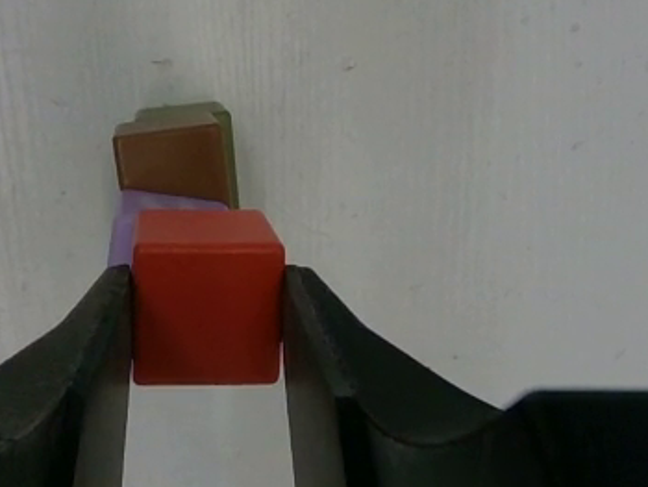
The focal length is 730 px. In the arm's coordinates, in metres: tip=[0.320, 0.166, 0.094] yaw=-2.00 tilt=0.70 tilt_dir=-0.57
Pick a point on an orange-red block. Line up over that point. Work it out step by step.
Orange-red block: at (208, 269)
Going straight down, the gripper lands at: (213, 265)
Error right in the image: about -0.002 m
Error up in the image: about 0.002 m
Image right, in the arm's axes = (cos(yaw), sin(yaw)) = (cos(-2.00), sin(-2.00)) = (-0.416, -0.909)
Image up, in the arm's axes = (-sin(yaw), cos(yaw)) = (0.909, -0.416)
Move = error right * image right + error up * image up = -0.002 * (-0.416, -0.909) + 0.002 * (0.909, -0.416) = (0.003, 0.001) m
Target = tip + move = (0.320, 0.166) + (0.003, 0.001) = (0.323, 0.167) m
Length of the move = sqrt(0.003^2 + 0.001^2) = 0.003 m
Lined up before the move (within 0.02 m)? 0.003 < 0.02, so yes
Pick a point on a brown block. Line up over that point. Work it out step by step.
Brown block: at (171, 156)
Going straight down, the gripper lands at: (213, 265)
Error right in the image: about -0.005 m
Error up in the image: about 0.014 m
Image right, in the arm's axes = (cos(yaw), sin(yaw)) = (cos(-2.00), sin(-2.00)) = (-0.416, -0.909)
Image up, in the arm's axes = (-sin(yaw), cos(yaw)) = (0.909, -0.416)
Move = error right * image right + error up * image up = -0.005 * (-0.416, -0.909) + 0.014 * (0.909, -0.416) = (0.015, -0.001) m
Target = tip + move = (0.320, 0.166) + (0.015, -0.001) = (0.335, 0.165) m
Length of the move = sqrt(0.015^2 + (-0.001)^2) = 0.015 m
Lined up before the move (within 0.02 m)? 0.015 < 0.02, so yes
